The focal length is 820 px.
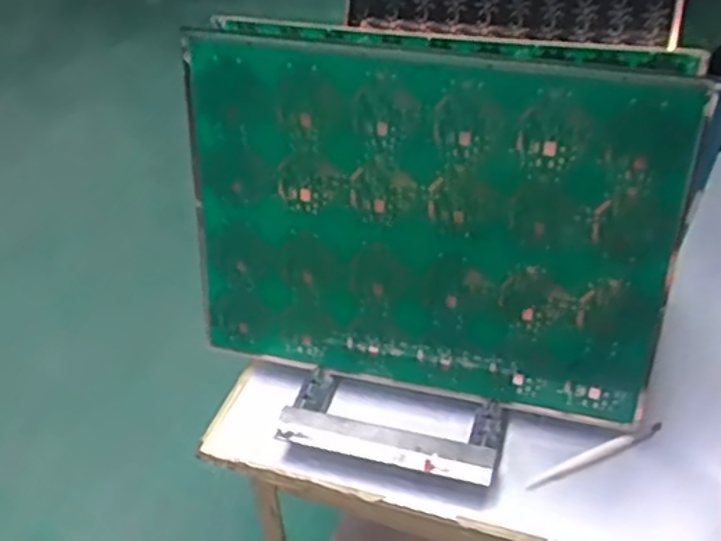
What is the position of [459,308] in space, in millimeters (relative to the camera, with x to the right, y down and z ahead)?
(88, 34, 732)

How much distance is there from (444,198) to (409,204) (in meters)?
0.031

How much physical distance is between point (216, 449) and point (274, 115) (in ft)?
1.010

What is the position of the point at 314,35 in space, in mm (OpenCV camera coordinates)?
(-44, -227, 792)

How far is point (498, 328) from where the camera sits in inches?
28.83

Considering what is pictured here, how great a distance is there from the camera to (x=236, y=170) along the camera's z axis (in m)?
0.734

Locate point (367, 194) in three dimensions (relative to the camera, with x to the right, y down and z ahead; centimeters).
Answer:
(0.6, -6.5, 70.7)

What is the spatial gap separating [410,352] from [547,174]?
0.728 ft

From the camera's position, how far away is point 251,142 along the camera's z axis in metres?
0.720

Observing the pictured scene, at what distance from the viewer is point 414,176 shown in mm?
688

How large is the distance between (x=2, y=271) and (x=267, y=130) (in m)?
1.263

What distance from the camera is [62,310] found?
5.717 ft

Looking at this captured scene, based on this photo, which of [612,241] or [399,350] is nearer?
[612,241]

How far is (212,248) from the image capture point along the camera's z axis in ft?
2.559

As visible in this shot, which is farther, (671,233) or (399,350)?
(399,350)

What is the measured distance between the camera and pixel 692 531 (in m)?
0.719

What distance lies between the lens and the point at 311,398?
2.553 feet

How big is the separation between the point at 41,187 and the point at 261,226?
1.606m

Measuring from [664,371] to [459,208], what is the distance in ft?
0.898

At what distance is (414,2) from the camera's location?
40.79 inches

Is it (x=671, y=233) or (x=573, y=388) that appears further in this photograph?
(x=573, y=388)
